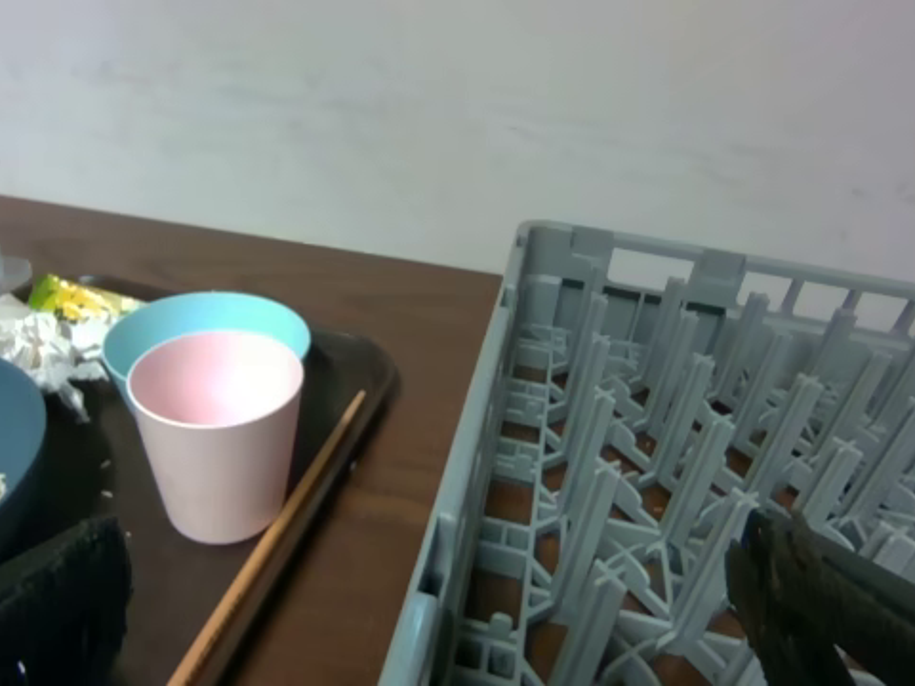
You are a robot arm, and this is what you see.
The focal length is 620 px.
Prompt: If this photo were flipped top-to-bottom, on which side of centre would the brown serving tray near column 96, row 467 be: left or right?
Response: left

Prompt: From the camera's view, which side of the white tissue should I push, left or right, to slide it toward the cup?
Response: left

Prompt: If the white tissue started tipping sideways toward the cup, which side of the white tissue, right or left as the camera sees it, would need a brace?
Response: right

